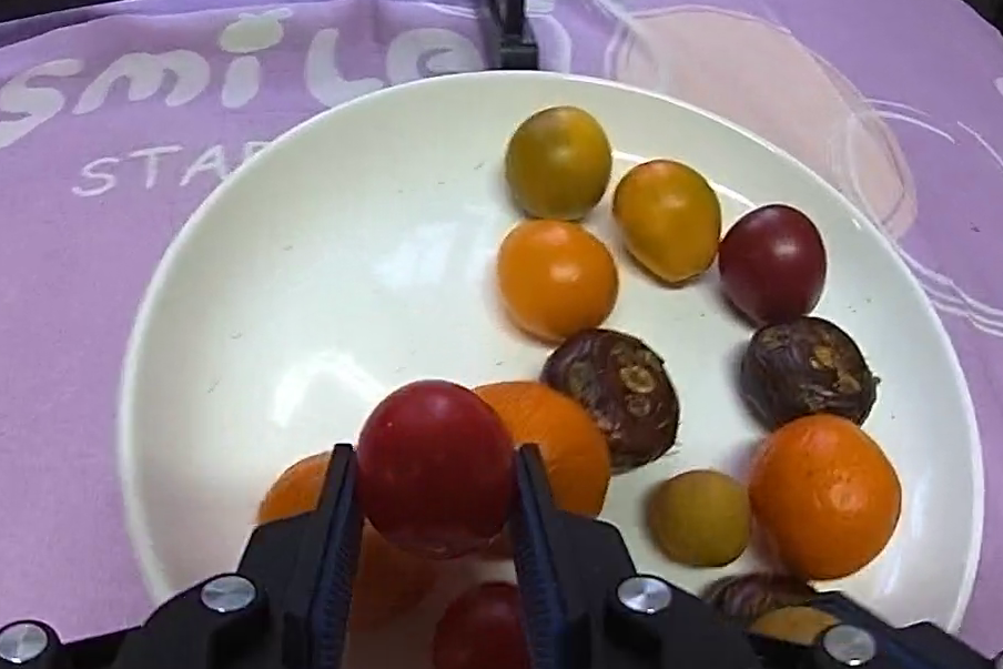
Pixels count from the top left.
Can you tell how far the orange at pixel (821, 477) is from the camera, in mm? A rough figure will do.
=> 143 mm
Width across the dark red tomato at pixel (433, 452), please. (Unit: mm) A rough figure will do.
=> 26 mm
The white plate and the dark red tomato at pixel (433, 452): which one is nearer to the camera?
=> the dark red tomato
